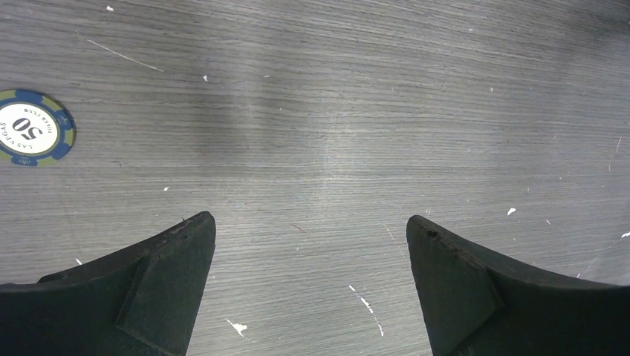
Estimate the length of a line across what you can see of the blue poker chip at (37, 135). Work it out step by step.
Actual size ≈ 3.9 cm
Edges: (37, 93), (37, 165)
Apparent size = 165 - 93 = 72 px
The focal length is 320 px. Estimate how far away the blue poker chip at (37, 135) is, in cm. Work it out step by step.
Depth = focal length * actual size / apparent size = 320 * 3.9 / 72 = 17.3 cm
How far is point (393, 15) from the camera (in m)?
0.22
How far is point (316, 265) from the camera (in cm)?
26.0
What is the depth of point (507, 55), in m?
0.26
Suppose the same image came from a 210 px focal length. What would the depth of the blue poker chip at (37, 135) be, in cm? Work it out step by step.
Depth = focal length * actual size / apparent size = 210 * 3.9 / 72 = 11.4 cm
